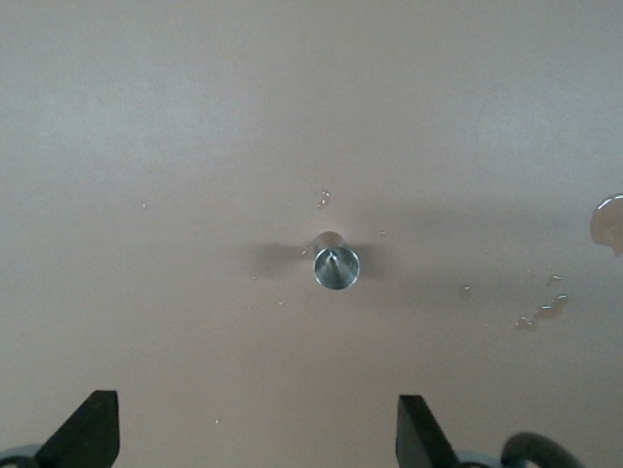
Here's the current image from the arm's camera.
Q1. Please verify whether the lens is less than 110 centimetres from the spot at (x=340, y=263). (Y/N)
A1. Y

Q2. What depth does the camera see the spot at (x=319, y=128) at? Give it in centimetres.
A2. 59.0 centimetres

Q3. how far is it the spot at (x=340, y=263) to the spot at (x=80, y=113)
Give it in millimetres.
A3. 371 millimetres

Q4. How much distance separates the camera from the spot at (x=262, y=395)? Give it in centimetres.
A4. 64.0 centimetres

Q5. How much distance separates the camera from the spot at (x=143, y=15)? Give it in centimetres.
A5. 56.0 centimetres

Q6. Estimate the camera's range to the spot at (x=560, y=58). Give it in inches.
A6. 23.2 inches

